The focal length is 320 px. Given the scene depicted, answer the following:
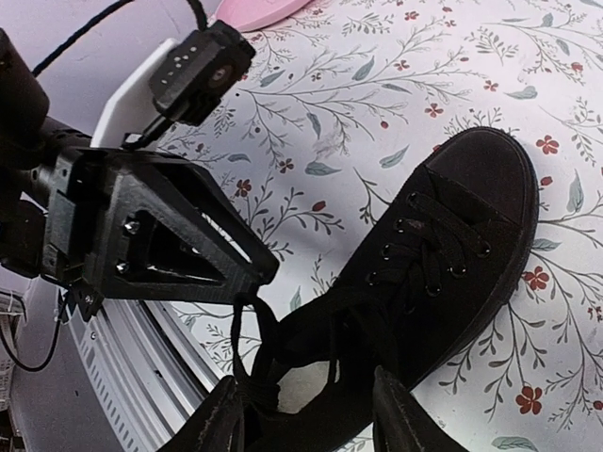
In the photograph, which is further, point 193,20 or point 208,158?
point 193,20

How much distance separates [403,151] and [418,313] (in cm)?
12.7

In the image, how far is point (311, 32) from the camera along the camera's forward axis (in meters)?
0.331

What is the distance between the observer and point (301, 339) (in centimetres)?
14.3

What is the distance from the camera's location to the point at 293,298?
0.753 feet

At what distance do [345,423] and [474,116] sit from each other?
0.737 ft

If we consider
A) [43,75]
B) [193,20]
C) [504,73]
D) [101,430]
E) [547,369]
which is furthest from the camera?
[193,20]

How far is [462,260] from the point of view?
0.484ft

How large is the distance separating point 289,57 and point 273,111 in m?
0.079

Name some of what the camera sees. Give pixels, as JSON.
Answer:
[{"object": "laces", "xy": [438, 248]}]

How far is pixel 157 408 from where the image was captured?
25.0 cm

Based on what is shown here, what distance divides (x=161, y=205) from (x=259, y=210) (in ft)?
0.488

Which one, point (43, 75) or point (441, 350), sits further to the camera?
point (43, 75)

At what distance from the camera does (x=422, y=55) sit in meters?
0.251

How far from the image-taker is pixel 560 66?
185mm

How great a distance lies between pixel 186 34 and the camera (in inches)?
21.26

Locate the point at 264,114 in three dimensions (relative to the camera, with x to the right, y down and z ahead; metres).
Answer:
(-0.039, -0.112, 0.313)

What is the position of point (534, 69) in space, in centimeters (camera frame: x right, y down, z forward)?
(19.1, -12.8, 19.6)
